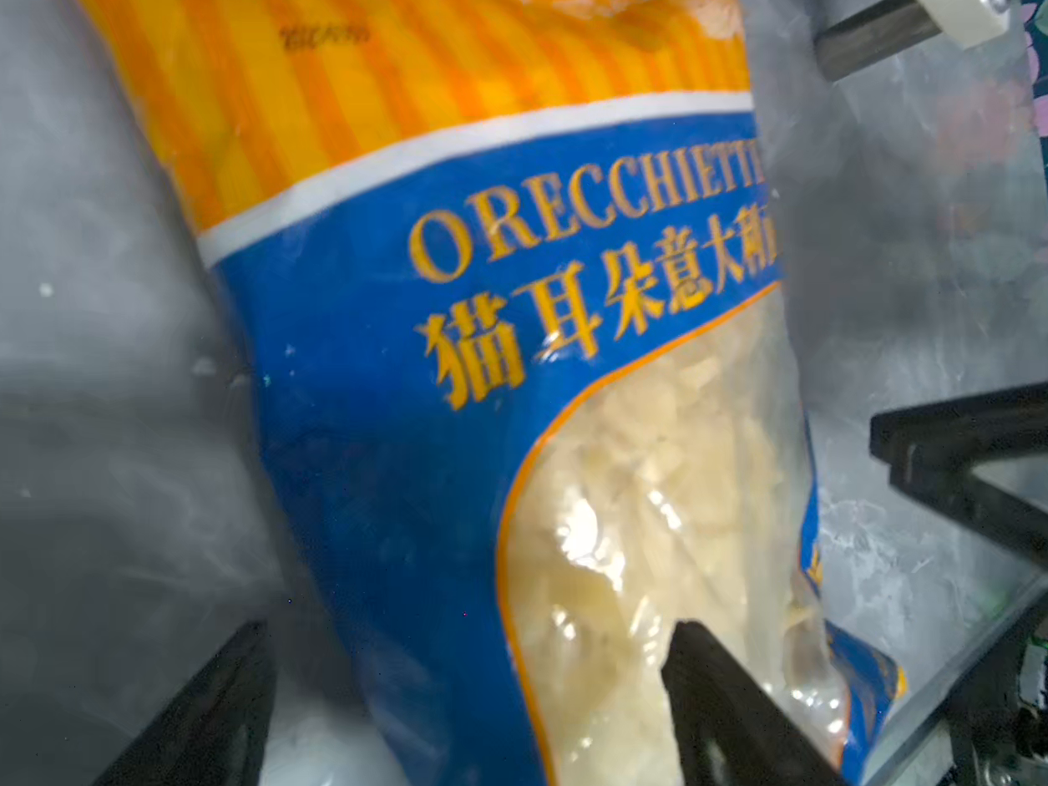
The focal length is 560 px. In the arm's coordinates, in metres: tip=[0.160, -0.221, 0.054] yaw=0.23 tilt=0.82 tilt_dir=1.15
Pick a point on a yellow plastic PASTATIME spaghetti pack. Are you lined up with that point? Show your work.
Yellow plastic PASTATIME spaghetti pack: pixel (451, 126)
Where the gripper would land if it went straight down: (465, 655)
Error right in the image ≈ -0.006 m
Error up in the image ≈ 0.088 m
Image right, in the arm's axes = (cos(yaw), sin(yaw)) = (cos(0.23), sin(0.23)) = (0.974, 0.228)
Image up, in the arm's axes = (-sin(yaw), cos(yaw)) = (-0.228, 0.974)
Move = error right × image right + error up × image up = -0.006 × (0.974, 0.228) + 0.088 × (-0.228, 0.974) = (-0.026, 0.084) m
Goal = tip + move = (0.160, -0.221) + (-0.026, 0.084) = (0.134, -0.137) m
Distance to move = √((-0.026)² + 0.084²) = 0.088 m
Lined up (within 0.02 m)? 0.088 ≥ 0.02, so no
